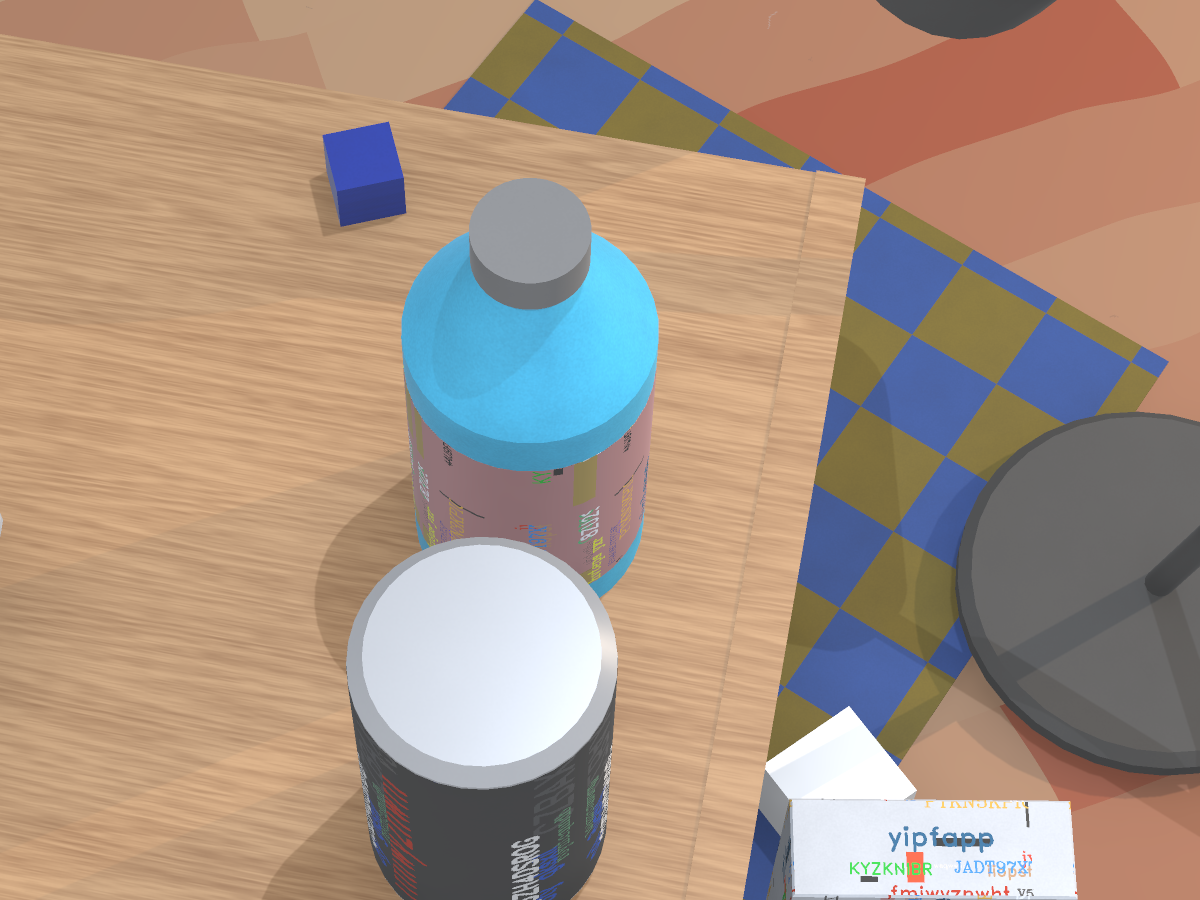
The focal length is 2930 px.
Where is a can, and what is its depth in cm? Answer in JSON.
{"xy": [484, 722], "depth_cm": 70.1}
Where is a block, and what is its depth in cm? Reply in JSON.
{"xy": [364, 174], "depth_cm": 88.8}
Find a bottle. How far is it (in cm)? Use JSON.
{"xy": [532, 384], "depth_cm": 73.6}
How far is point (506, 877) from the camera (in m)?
0.759
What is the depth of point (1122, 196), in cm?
131.0
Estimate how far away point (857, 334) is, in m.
1.274
